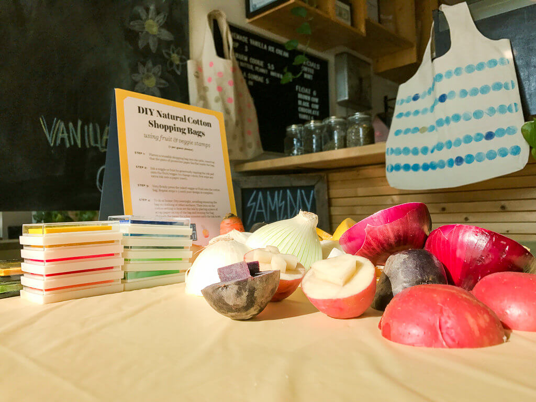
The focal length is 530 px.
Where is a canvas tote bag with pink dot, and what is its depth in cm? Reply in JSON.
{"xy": [225, 90], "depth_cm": 210.3}
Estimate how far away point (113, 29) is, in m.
1.837
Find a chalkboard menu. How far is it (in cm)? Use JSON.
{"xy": [270, 86], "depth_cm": 239.5}
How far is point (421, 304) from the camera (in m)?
0.860
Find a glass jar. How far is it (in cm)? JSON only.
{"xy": [334, 133], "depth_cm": 209.7}
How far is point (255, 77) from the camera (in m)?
2.318
